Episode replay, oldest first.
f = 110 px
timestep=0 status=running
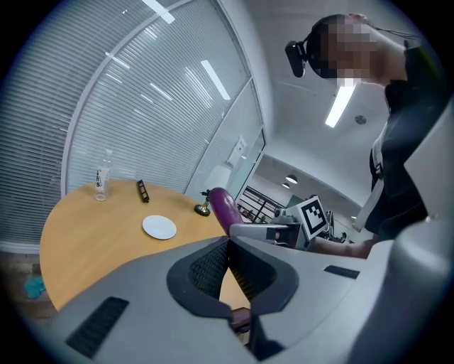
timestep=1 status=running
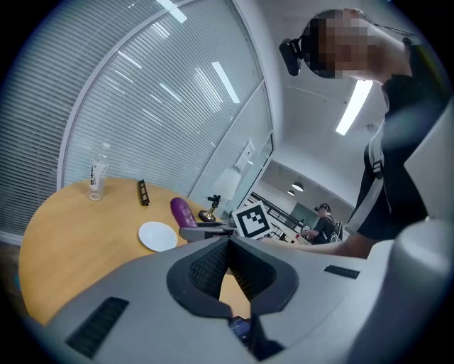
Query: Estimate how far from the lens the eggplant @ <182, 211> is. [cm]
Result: around 23.5cm
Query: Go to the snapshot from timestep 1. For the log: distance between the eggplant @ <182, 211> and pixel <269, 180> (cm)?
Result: around 449.0cm
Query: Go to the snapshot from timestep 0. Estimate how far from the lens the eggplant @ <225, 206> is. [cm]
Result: around 19.2cm
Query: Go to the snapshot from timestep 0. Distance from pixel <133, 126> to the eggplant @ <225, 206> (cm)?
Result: around 77.9cm
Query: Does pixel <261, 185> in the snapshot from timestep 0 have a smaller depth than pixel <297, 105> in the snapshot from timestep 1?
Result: no
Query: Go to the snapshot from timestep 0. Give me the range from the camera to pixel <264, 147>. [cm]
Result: around 285.2cm
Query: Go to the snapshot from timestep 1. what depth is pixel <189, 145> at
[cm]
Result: around 84.2cm
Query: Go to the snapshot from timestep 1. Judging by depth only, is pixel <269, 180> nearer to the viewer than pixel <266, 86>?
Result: no
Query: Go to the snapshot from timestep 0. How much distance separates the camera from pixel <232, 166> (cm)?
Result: around 185.0cm
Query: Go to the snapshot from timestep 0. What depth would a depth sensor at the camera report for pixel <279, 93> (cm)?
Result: around 167.3cm
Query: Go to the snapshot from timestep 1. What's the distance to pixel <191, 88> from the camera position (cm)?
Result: around 59.2cm
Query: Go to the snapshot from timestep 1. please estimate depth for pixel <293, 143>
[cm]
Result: around 258.3cm
